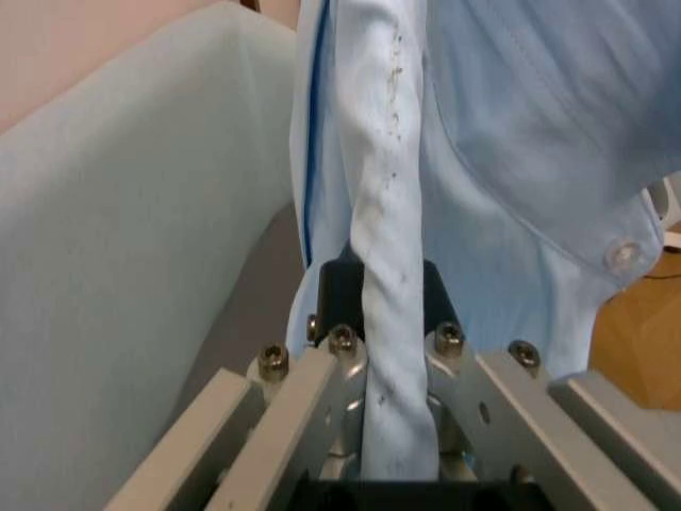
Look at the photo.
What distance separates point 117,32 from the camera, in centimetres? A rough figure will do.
53 cm
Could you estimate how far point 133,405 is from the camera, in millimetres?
556 mm
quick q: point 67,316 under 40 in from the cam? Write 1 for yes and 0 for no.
1
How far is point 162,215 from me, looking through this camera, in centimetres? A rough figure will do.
58 cm
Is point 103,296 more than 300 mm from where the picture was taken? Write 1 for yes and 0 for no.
1
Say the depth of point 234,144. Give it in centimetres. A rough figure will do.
74 cm
